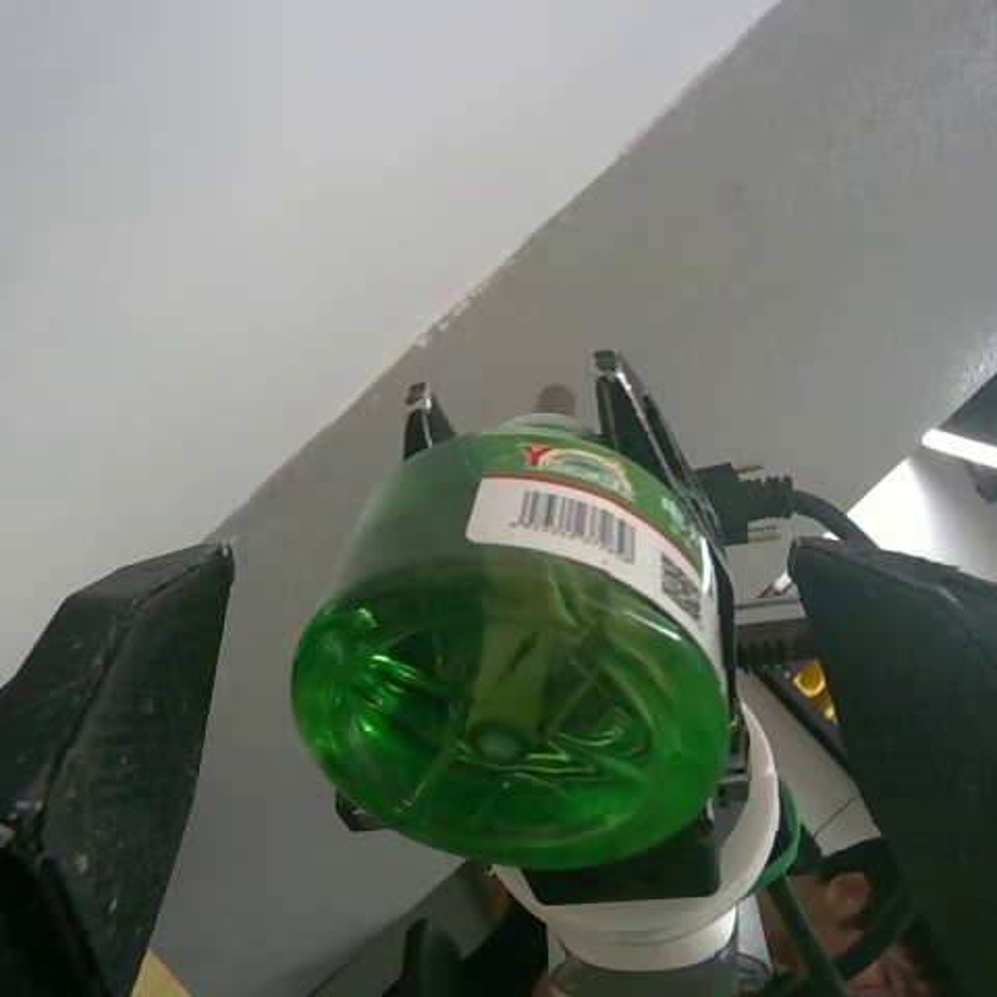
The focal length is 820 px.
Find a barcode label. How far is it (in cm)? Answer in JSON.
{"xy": [570, 518], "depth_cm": 9.1}
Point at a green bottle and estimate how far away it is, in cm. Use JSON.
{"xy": [512, 684], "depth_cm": 8.9}
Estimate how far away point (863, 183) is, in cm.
68.8
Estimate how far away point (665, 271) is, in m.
0.69
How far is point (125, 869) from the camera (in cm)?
7.0
